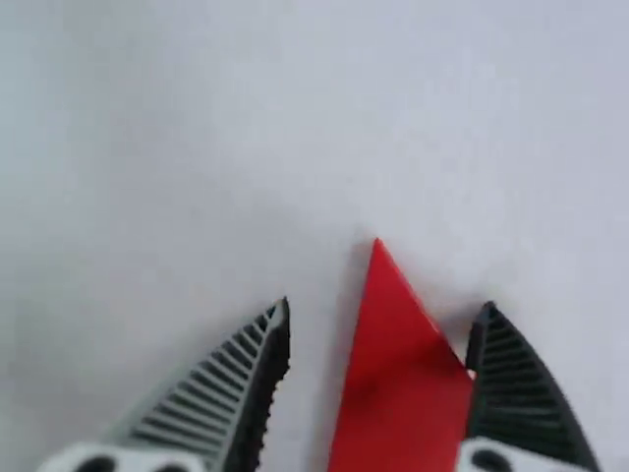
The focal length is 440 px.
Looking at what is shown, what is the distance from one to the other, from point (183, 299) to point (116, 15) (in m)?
0.08

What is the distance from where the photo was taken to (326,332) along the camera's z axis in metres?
0.13

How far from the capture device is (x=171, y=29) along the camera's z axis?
120mm

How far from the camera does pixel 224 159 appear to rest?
0.409 ft

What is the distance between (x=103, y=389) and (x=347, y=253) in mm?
83

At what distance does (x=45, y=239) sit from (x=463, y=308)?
121mm

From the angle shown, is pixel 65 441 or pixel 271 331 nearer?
pixel 271 331

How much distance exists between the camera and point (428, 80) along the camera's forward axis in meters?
0.12

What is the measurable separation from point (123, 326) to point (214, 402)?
2.13 inches

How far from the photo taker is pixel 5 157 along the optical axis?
5.01 inches

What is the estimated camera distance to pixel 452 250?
12.4 cm

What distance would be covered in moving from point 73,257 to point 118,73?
0.05 meters

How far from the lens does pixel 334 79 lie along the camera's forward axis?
12.0 centimetres

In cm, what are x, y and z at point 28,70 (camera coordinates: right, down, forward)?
(-8.0, -4.6, 12.4)

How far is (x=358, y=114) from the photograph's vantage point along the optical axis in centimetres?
12.1

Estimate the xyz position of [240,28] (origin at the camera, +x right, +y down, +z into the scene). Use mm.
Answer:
(-20, -56, 121)

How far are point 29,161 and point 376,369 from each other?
114 millimetres

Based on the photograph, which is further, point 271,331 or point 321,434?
point 321,434

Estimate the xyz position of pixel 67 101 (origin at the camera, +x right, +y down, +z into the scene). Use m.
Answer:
(-0.069, -0.037, 0.124)

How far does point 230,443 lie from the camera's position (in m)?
0.08
